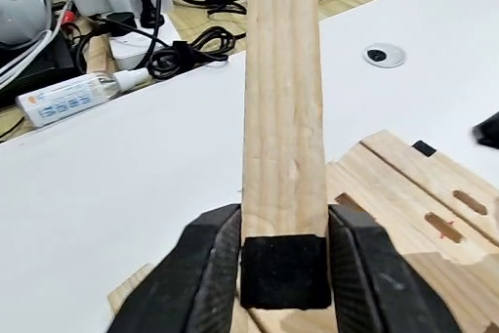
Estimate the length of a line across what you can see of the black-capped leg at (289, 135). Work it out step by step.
Physical size: about 2.8 cm
Edge pixels: (244, 135), (322, 135)
Apparent size = 322 - 244 = 78 px
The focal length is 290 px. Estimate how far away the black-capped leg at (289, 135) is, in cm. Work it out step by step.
Depth = focal length * physical size / apparent size = 290 * 2.8 / 78 = 10.4 cm
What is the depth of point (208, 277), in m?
0.06
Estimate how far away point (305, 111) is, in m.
0.11
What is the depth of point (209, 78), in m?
0.38
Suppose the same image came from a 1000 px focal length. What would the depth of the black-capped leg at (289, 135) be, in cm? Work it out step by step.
Depth = focal length * physical size / apparent size = 1000 * 2.8 / 78 = 35.9 cm
